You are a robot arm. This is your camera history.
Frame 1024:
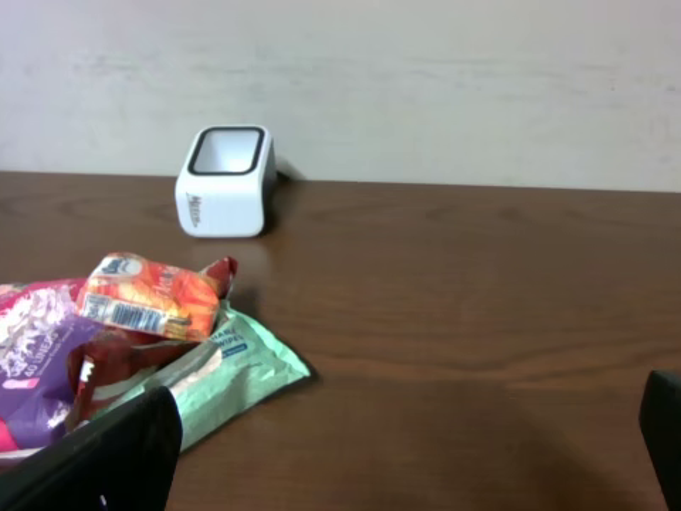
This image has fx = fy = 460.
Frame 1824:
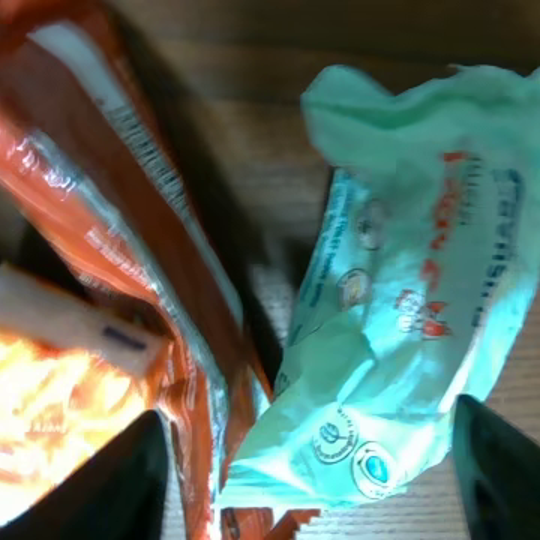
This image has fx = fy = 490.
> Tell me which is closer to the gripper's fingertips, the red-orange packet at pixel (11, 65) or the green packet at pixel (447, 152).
green packet
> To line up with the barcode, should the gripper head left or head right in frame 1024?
left
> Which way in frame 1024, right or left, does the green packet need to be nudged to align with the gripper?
right
